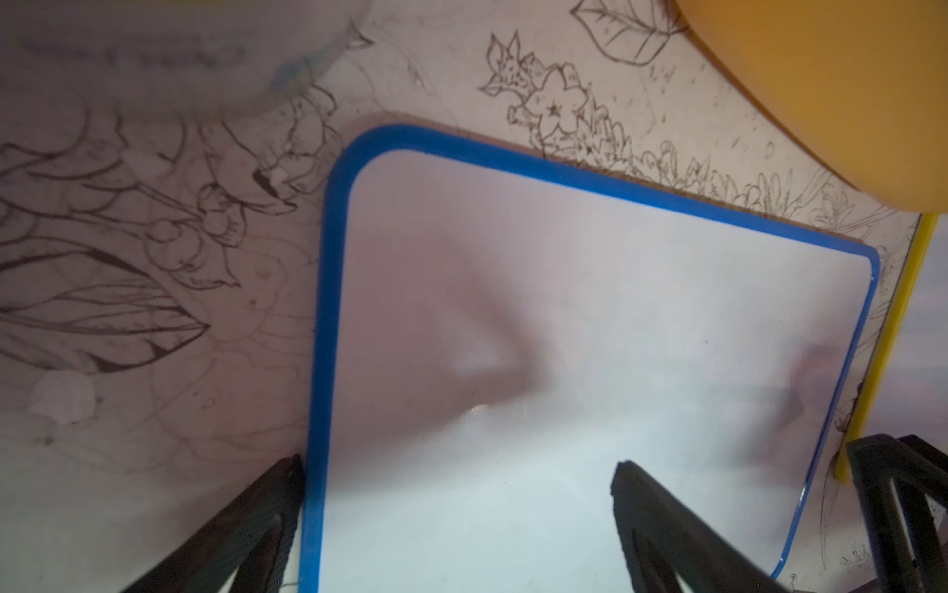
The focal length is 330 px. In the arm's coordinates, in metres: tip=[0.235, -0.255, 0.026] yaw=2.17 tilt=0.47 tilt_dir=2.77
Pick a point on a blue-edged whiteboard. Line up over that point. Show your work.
Blue-edged whiteboard: at (561, 322)
Where the gripper would land: (438, 441)
Gap right in the image ≈ 0.047 m
Gap up in the image ≈ 0.033 m
Image right, in the arm's axes = (cos(yaw), sin(yaw)) = (cos(2.17), sin(2.17)) = (-0.564, 0.826)
Image up, in the arm's axes = (-sin(yaw), cos(yaw)) = (-0.826, -0.564)
Move = gap right * image right + gap up * image up = 0.047 * (-0.564, 0.826) + 0.033 * (-0.826, -0.564) = (-0.054, 0.020) m
Target = tip + move = (0.235, -0.255) + (-0.054, 0.020) = (0.181, -0.235) m
Length of the move = sqrt((-0.054)^2 + 0.020^2) = 0.058 m
Lined up to begin with (within 0.02 m)? 0.058 >= 0.02, so no
